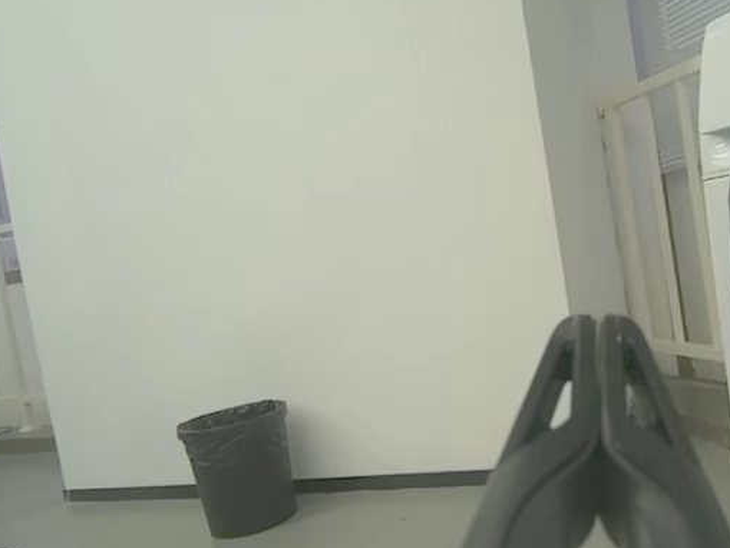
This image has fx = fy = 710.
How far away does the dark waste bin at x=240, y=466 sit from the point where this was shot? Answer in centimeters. 177.0cm
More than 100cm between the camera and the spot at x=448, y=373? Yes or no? yes
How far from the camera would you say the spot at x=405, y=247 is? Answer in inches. 68.9in
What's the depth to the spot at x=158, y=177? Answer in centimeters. 212.0cm
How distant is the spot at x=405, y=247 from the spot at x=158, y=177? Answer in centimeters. 75.4cm
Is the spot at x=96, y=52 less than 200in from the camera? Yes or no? yes
